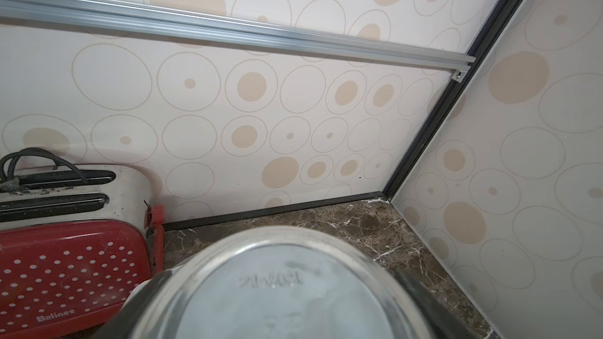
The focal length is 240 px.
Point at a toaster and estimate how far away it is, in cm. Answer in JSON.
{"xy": [50, 250], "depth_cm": 30.6}
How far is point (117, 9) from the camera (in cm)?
30.6
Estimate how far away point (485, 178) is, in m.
0.593
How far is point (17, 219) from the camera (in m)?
0.309
